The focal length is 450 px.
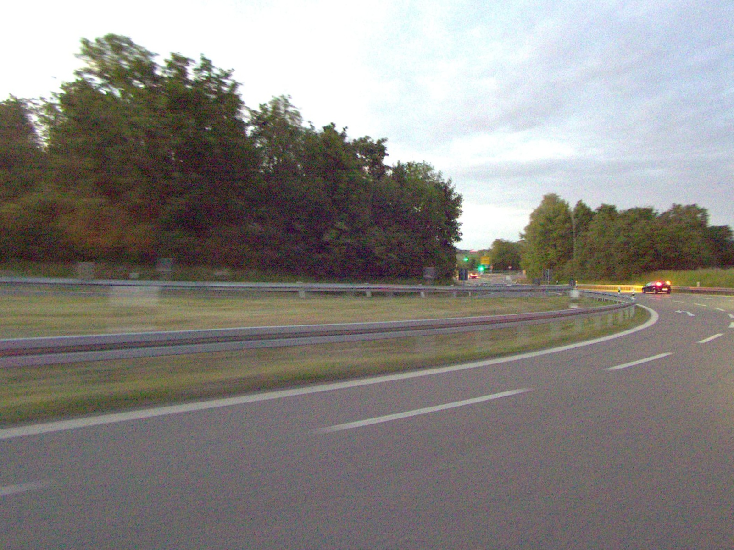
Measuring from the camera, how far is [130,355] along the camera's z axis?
557 centimetres

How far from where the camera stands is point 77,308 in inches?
441

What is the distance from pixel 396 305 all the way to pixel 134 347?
11451 millimetres

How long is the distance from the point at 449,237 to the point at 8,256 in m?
37.4

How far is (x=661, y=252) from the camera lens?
67.6m

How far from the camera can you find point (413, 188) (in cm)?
3991

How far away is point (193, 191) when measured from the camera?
92.0 ft

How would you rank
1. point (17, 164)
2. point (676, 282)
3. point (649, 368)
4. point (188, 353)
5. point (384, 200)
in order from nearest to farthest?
1. point (188, 353)
2. point (649, 368)
3. point (17, 164)
4. point (384, 200)
5. point (676, 282)

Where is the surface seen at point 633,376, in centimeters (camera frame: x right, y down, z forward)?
(444, 162, 757)

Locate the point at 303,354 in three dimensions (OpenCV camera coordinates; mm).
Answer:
(-1277, 1543, 9104)

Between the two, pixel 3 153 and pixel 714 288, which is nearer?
pixel 3 153

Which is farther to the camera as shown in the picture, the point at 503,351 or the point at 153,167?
the point at 153,167

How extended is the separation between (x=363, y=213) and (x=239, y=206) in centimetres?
954

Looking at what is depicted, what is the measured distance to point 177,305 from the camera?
1339 cm

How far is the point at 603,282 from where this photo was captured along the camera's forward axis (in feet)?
257

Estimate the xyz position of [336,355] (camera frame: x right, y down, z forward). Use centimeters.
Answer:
(-63, 162, 942)

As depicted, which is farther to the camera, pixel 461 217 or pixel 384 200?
pixel 461 217

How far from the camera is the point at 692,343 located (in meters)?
11.9

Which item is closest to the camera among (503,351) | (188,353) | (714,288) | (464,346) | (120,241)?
(188,353)

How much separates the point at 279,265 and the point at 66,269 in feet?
40.4

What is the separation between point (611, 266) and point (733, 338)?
69.7 m

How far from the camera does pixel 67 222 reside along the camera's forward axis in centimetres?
2591

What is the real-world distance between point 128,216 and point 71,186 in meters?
6.74
